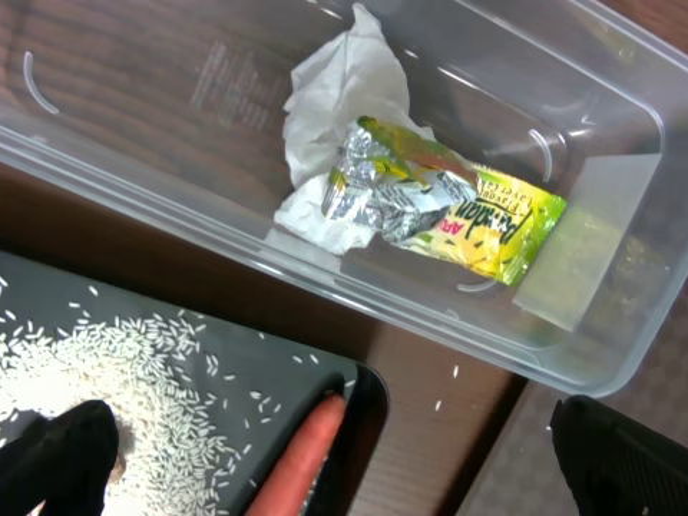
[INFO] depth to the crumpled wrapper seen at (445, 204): 18.7 cm
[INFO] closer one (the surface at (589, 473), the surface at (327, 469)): the surface at (589, 473)
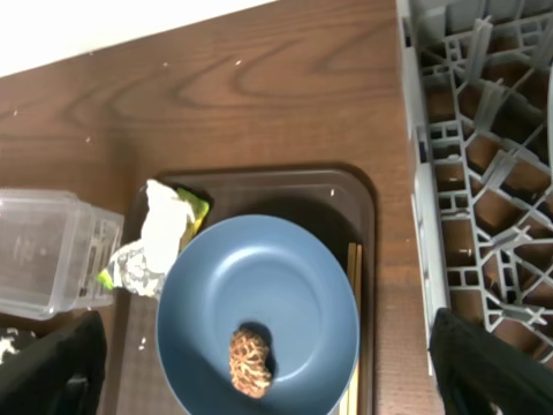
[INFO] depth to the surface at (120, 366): 43.4 cm
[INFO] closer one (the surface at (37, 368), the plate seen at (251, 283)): the surface at (37, 368)
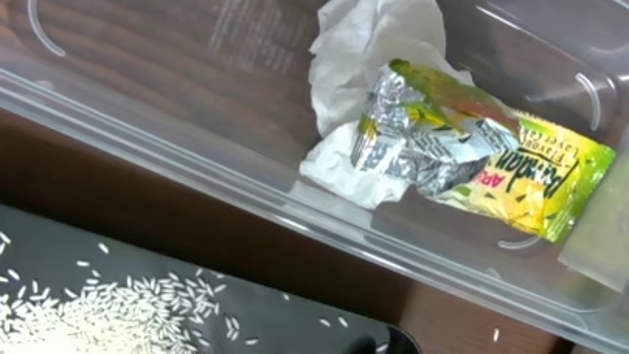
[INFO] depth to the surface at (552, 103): 25.9 cm
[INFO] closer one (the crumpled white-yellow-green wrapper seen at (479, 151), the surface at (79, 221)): the crumpled white-yellow-green wrapper seen at (479, 151)
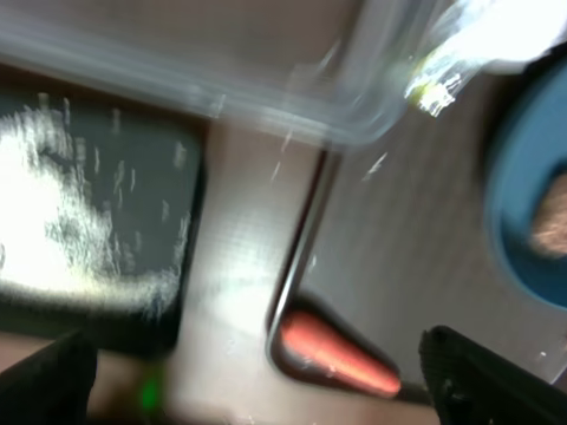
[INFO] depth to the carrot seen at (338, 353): 32.7 cm
